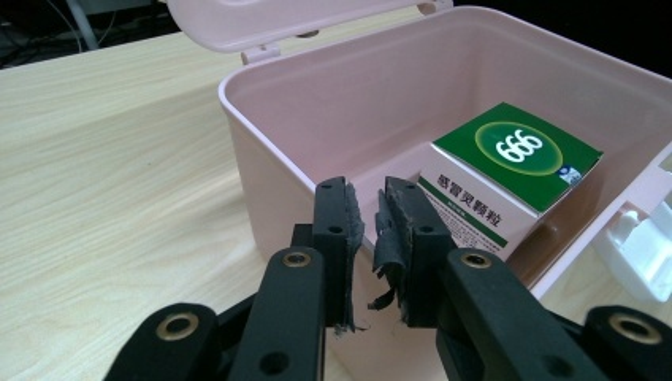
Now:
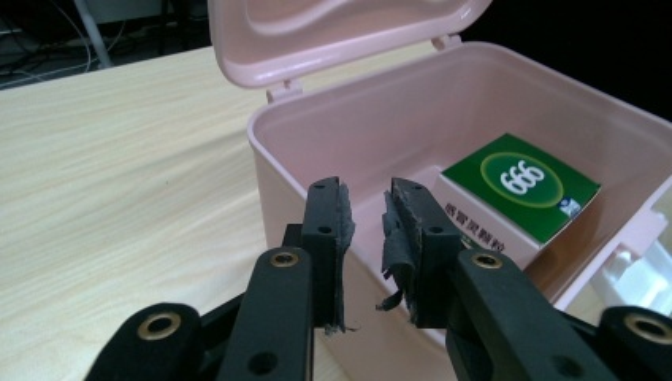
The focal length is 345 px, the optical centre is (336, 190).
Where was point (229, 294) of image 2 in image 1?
[215, 278]
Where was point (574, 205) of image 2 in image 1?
[574, 173]
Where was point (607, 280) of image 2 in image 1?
[612, 242]
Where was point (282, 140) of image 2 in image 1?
[262, 107]
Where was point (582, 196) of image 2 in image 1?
[583, 164]
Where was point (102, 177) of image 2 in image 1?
[81, 159]
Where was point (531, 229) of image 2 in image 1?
[529, 198]
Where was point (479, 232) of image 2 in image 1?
[474, 204]
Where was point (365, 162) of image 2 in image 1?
[354, 136]
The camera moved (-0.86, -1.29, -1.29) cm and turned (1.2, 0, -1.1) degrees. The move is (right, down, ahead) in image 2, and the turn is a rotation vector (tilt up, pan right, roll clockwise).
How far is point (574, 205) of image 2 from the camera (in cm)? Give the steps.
In image 1: (574, 173)
Lens distortion: small
Corrected for the turn = (574, 173) rotated by (-1.2, 0, 1.1) degrees = (574, 185)
Disparity in y = 185 - 205 = -20 px
Pixels from centre = 185 - 190 = -5 px
Depth = (focal length * move down - pixels from centre * move ahead) / disparity = (345 * (-1.29) - (-5) * (-1.29)) / (-20) = (-445.05 - 6.45) / (-20) = -451.5 / (-20) = 22.6 cm
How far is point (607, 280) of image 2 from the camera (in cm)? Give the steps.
In image 1: (612, 242)
Lens distortion: small
Corrected for the turn = (612, 242) rotated by (-1.2, 0, 1.1) degrees = (612, 255)
Disparity in y = 255 - 280 = -25 px
Pixels from centre = 255 - 190 = 65 px
Depth = (focal length * move down - pixels from centre * move ahead) / disparity = (345 * (-1.29) - 65 * (-1.29)) / (-25) = (-445.05 - (-83.85)) / (-25) = -361.2 / (-25) = 14.4 cm
